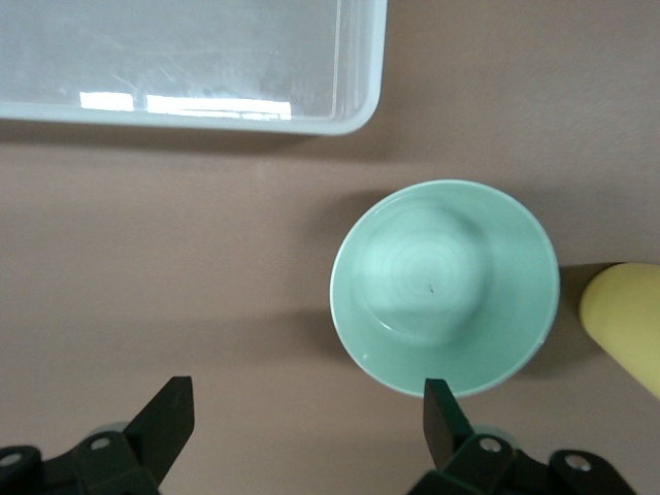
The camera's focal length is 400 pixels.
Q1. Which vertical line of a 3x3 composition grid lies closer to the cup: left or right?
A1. right

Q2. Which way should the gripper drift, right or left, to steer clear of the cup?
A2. left

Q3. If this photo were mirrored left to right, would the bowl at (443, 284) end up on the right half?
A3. no

